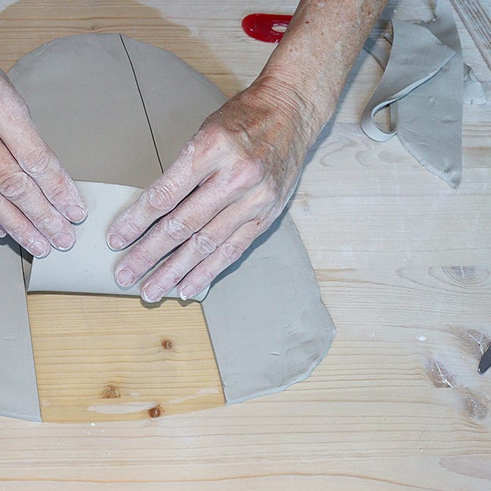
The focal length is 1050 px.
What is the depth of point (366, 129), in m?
0.746
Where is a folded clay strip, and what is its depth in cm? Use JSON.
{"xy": [425, 93], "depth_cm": 76.4}
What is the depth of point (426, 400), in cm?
64.1
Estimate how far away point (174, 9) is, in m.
0.806
